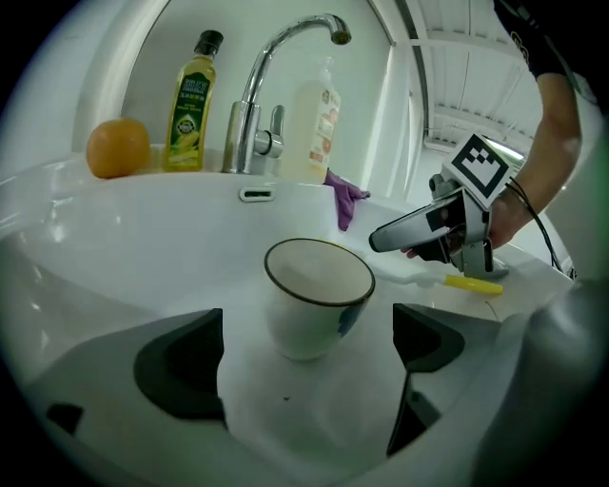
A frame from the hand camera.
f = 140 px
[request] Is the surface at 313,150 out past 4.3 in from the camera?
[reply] Yes.
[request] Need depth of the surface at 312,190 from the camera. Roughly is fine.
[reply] 0.27 m.
